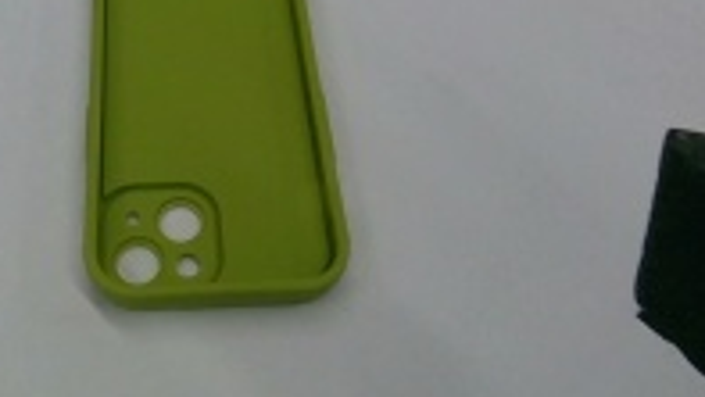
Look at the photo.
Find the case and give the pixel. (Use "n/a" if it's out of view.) [212, 112]
